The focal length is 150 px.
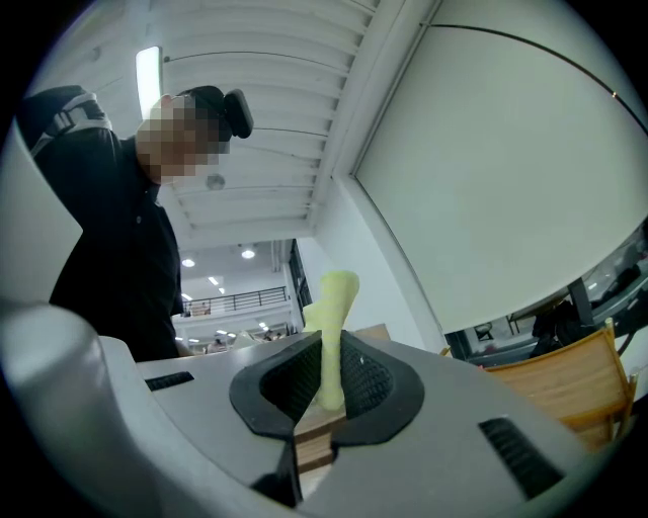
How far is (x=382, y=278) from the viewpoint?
120.4cm

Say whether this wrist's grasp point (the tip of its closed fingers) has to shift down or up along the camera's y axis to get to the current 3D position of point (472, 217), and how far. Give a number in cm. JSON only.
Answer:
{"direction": "up", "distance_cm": 29.3}

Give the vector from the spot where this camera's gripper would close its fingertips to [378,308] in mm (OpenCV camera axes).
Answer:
(421, 393, 1189)

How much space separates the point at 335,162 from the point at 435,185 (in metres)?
1.16

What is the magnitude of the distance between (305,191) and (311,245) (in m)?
1.04

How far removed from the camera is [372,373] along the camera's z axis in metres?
0.07

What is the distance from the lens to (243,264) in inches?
232.39

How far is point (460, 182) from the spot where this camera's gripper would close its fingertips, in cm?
111.8

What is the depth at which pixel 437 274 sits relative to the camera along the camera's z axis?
3.134 ft

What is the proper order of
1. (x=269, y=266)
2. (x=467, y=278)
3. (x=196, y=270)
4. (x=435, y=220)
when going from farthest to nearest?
(x=269, y=266), (x=196, y=270), (x=435, y=220), (x=467, y=278)

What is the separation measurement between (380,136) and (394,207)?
74.5 cm

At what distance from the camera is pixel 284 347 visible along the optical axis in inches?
3.11

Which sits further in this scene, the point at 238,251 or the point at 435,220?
the point at 238,251

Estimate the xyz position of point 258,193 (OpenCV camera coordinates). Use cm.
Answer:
(-97.6, -86.2, 185.1)

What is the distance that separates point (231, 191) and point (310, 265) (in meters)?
1.91

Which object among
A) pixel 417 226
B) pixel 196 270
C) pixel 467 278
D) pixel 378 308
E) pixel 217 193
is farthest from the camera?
pixel 196 270

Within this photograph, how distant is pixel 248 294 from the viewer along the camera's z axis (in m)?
6.40

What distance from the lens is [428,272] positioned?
102.1 cm

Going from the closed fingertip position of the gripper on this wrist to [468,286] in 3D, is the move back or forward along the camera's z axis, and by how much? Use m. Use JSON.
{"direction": "forward", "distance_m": 0.647}

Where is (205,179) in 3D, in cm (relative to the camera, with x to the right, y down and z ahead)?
(-144.9, -90.0, 134.6)

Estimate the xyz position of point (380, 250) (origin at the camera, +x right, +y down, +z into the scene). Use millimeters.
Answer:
(385, -60, 1181)

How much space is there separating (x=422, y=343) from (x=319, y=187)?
1.98 meters

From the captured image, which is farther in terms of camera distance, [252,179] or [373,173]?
[252,179]

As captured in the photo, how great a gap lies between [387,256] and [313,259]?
6.140 feet

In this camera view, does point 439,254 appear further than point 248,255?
No

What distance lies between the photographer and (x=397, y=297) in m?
1.07

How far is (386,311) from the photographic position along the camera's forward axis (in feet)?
3.94
